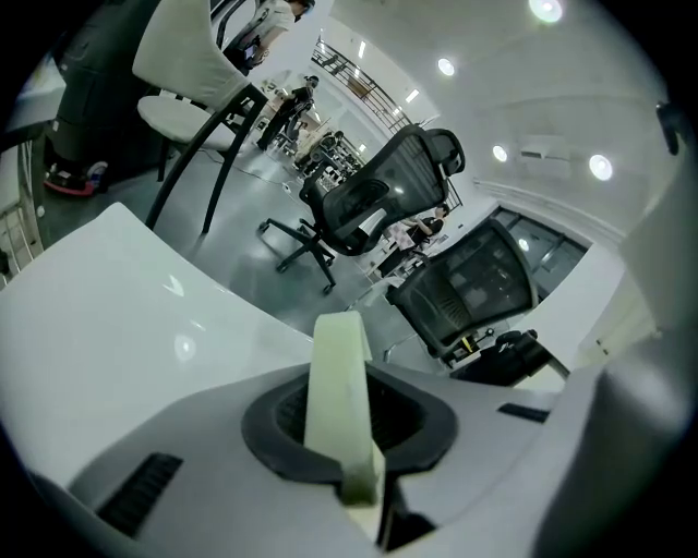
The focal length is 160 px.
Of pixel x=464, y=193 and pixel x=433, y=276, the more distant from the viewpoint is pixel x=464, y=193.
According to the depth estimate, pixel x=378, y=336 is 1.3 meters from the camera.
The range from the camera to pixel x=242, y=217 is 0.9 meters.
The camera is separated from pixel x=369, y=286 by 2.0 meters.
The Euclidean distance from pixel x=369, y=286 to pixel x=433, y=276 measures 1.3 meters.
